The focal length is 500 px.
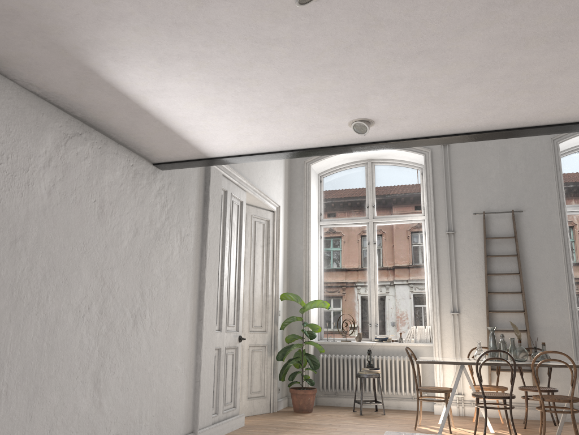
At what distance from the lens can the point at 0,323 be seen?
2748mm

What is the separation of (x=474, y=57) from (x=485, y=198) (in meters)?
5.08

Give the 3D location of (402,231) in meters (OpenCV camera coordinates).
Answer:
(1.82, 0.15, 8.04)

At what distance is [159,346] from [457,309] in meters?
4.44

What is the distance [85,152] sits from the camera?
11.4 ft

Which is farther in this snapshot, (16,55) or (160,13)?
(16,55)

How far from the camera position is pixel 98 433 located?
347 centimetres

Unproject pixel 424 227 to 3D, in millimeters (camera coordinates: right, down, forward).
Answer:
(2135, 97, 7936)

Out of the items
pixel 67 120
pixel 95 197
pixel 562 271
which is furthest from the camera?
pixel 562 271

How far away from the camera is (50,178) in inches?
124

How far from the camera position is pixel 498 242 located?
7.10 metres

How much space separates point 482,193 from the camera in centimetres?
731

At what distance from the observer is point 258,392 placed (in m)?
6.71

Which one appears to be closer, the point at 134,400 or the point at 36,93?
the point at 36,93

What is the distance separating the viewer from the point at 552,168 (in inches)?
280

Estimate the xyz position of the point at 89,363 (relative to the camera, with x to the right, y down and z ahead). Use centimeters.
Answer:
(-136, 96, 341)

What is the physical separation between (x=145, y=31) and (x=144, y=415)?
2.96m

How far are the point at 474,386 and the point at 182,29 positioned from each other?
5600 mm

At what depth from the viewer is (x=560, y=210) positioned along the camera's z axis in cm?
693

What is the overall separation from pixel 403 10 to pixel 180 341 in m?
3.47

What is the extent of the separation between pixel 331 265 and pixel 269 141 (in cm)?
475

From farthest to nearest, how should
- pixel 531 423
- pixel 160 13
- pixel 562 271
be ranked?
pixel 562 271 > pixel 531 423 > pixel 160 13

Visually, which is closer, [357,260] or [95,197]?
[95,197]
